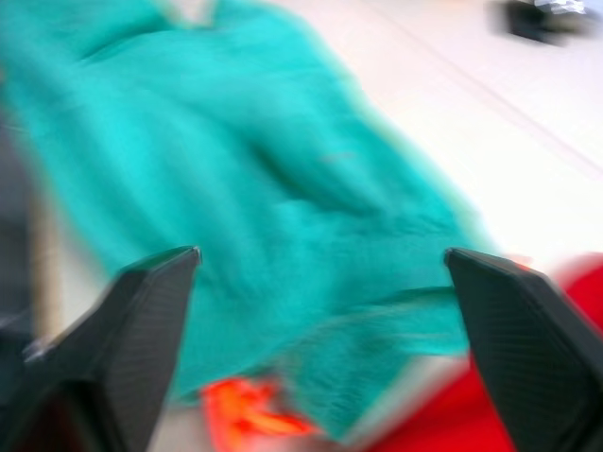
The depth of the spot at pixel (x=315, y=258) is 155 mm.
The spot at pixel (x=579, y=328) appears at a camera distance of 62 mm.
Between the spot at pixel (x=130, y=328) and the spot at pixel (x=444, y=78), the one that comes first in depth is the spot at pixel (x=130, y=328).
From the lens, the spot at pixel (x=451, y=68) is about 403 mm away.
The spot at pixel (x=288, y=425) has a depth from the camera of 139 mm.
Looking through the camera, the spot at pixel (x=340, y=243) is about 160 mm away.
